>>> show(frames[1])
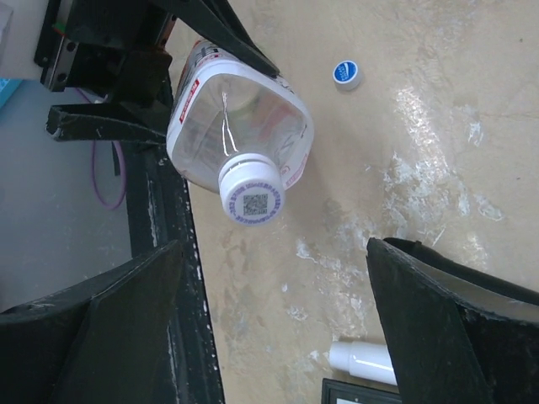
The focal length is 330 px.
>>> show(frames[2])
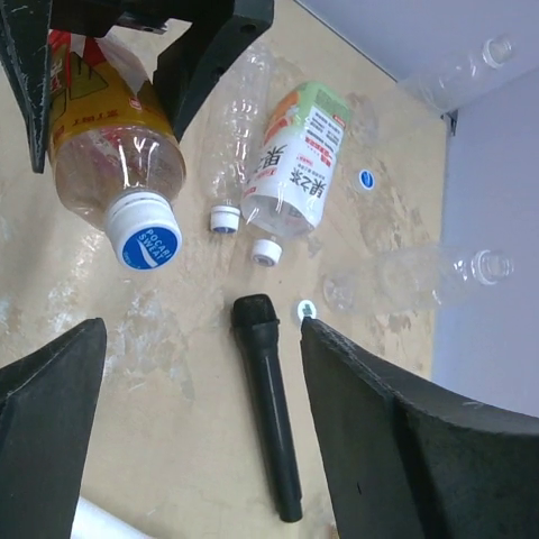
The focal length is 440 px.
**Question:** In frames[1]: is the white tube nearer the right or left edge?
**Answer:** right

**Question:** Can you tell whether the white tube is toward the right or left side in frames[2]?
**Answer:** left

